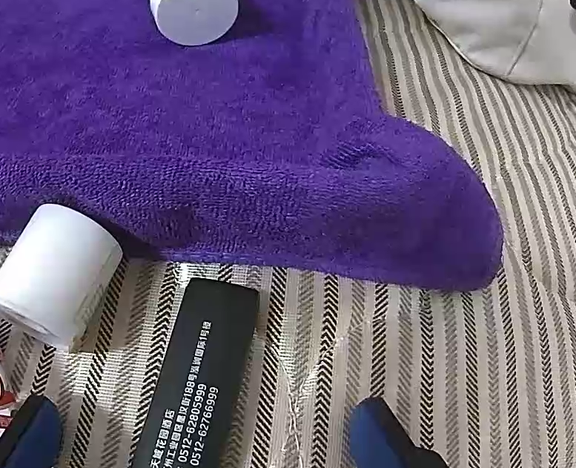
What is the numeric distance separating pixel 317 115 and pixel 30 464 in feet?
0.475

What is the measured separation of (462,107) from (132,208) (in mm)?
163

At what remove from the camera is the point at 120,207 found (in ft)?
0.357

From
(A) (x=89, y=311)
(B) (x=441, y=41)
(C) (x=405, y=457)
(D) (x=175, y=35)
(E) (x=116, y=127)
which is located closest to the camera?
(C) (x=405, y=457)

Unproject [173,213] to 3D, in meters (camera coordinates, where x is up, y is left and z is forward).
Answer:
(0.005, 0.028, 0.111)

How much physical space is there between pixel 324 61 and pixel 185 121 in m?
0.059

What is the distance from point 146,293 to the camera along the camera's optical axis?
0.128 meters

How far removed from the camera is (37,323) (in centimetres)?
9.6

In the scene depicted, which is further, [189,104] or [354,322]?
[189,104]

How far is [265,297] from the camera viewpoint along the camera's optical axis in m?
0.132

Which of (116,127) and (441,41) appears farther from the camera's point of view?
(441,41)

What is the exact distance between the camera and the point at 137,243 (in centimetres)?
12.3

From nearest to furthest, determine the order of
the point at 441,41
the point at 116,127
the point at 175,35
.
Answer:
the point at 116,127, the point at 175,35, the point at 441,41

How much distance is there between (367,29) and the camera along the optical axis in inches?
8.94

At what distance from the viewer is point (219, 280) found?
0.132m

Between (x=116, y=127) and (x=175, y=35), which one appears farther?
(x=175, y=35)

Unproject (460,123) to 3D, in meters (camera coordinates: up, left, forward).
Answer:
(0.051, -0.080, 0.195)

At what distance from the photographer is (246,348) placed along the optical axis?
0.119m

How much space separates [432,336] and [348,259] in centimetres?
3.6

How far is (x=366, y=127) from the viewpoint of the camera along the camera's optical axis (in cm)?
12.3

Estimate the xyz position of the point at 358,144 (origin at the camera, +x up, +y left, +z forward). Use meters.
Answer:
(0.024, -0.019, 0.119)

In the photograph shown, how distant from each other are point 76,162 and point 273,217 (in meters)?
0.051
